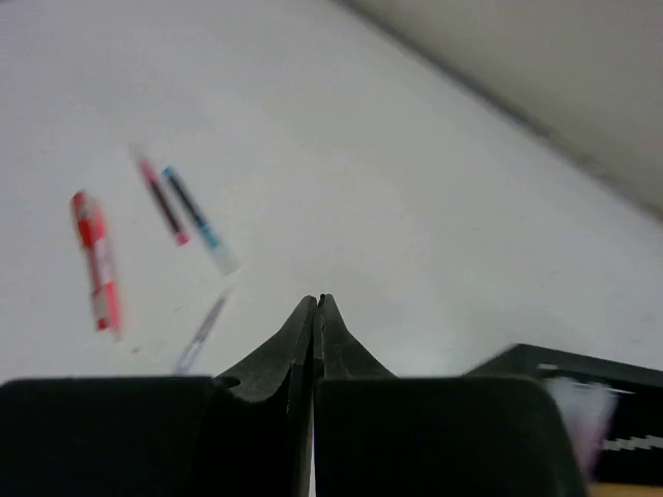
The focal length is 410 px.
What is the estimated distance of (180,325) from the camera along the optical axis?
0.355 meters

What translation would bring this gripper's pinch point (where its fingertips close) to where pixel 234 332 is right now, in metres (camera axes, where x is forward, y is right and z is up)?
(0.207, -0.081, -0.052)

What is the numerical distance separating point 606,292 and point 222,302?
0.375 meters

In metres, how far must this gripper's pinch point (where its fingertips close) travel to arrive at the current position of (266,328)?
0.223

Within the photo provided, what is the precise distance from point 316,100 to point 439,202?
202 mm

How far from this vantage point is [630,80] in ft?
1.384

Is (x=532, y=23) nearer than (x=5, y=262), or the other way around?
(x=5, y=262)

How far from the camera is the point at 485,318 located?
0.381 metres

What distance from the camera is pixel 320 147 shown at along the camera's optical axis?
0.471 meters

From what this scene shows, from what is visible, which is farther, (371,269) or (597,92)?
(597,92)

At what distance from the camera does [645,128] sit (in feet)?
1.437

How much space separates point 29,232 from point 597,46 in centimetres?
60.3

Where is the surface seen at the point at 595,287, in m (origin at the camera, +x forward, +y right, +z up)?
(0.406, 0.262, -0.036)

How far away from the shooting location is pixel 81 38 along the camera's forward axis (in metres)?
0.530

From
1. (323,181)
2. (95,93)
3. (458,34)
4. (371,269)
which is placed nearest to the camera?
(371,269)

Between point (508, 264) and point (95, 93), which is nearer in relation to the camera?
point (508, 264)

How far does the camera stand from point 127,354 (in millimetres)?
339

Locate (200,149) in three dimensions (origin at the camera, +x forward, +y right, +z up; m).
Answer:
(0.454, -0.148, 0.113)

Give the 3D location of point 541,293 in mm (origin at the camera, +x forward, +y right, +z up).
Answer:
(398, 203, -41)

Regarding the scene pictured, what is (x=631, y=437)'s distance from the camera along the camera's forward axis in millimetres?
244

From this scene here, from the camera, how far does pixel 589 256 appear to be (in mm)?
425

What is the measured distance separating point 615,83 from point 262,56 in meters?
0.419

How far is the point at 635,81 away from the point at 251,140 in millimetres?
413

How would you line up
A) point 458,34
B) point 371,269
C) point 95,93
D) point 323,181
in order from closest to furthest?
point 371,269, point 323,181, point 95,93, point 458,34

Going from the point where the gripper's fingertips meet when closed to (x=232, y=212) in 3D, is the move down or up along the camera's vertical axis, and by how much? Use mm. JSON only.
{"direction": "up", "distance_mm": 59}

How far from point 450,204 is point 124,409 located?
441mm

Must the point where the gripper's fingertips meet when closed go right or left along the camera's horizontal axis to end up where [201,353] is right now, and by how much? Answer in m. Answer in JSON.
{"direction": "left", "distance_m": 0.106}
